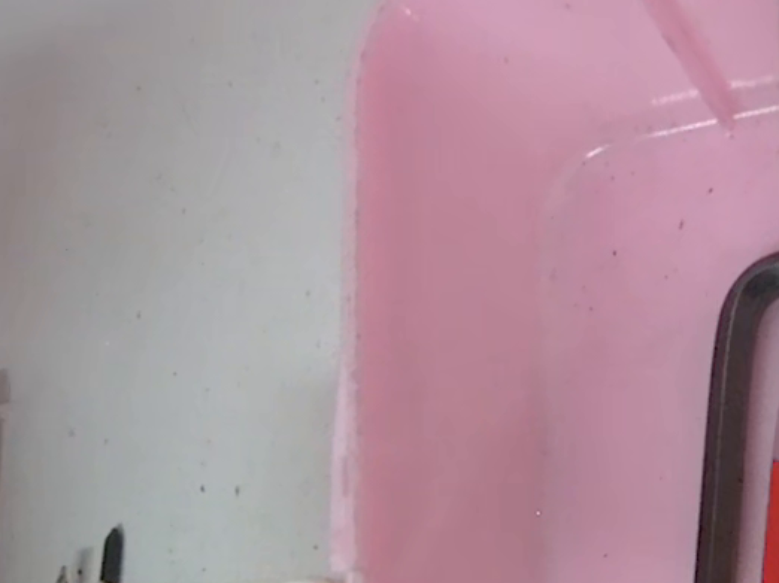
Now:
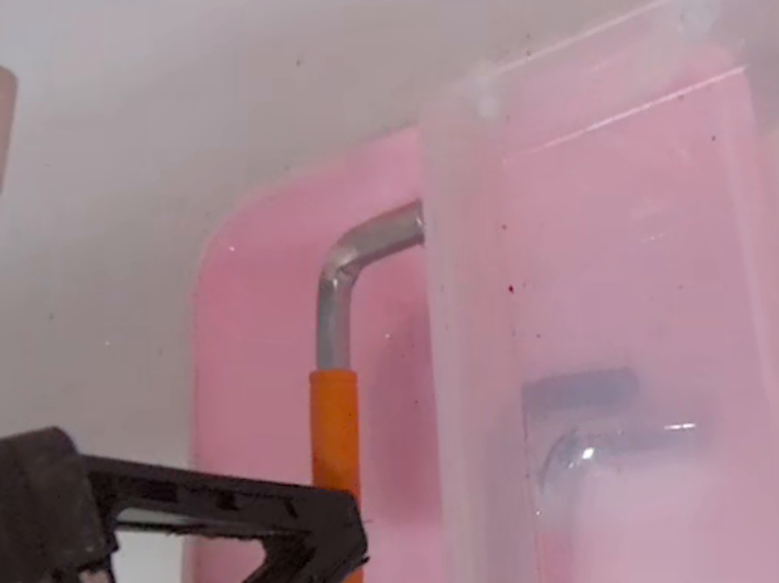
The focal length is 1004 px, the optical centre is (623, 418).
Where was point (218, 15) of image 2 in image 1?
out of view
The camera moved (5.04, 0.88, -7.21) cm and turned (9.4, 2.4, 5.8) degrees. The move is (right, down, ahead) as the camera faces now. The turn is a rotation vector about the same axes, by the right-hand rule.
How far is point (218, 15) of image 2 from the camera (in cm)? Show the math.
Same point in image 1: out of view, so can't triangulate
Depth by eye ≈ 41.1 cm
